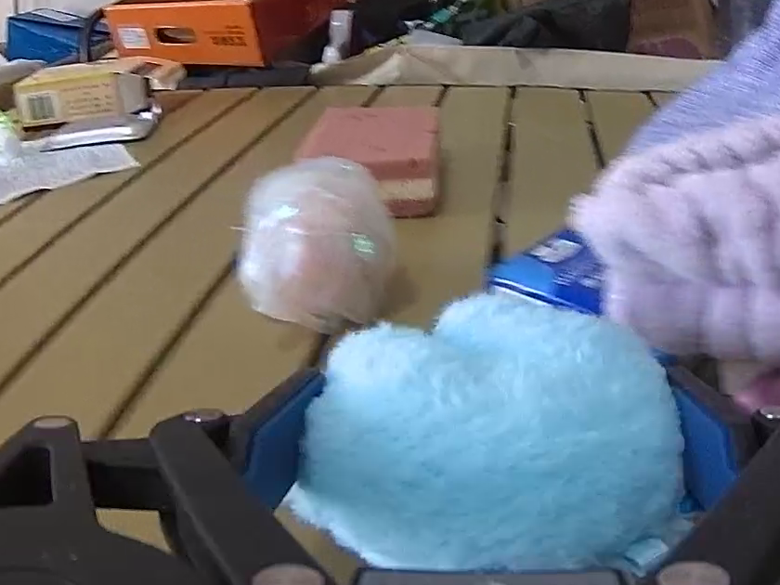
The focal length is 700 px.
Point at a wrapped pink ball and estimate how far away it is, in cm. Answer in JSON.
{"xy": [318, 240], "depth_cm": 23.4}
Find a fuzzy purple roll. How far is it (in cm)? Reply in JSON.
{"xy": [759, 230], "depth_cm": 16.1}
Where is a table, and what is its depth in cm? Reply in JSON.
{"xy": [34, 277], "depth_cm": 28.9}
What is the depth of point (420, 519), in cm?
10.8
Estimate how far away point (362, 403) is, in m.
0.117
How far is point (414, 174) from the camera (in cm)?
34.4
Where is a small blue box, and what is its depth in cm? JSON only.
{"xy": [550, 272], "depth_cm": 24.2}
